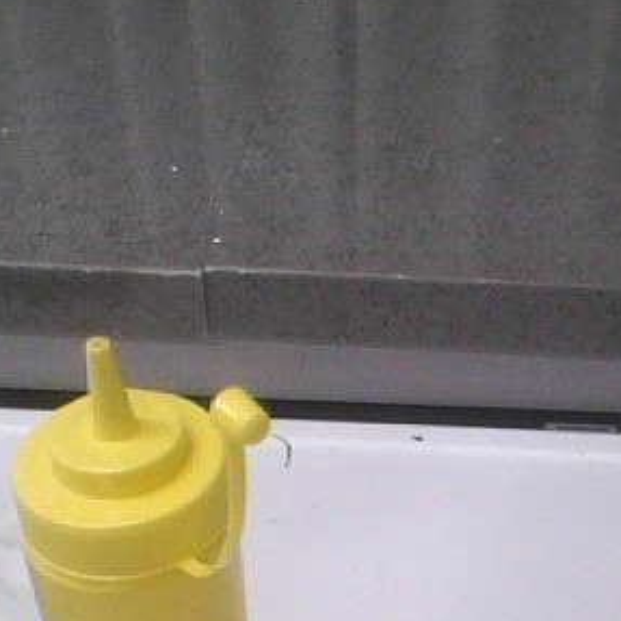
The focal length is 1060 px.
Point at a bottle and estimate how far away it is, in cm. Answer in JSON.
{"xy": [130, 481], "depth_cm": 28.3}
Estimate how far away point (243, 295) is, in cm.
51.8
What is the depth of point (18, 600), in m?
0.469
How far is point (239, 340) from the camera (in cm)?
53.8
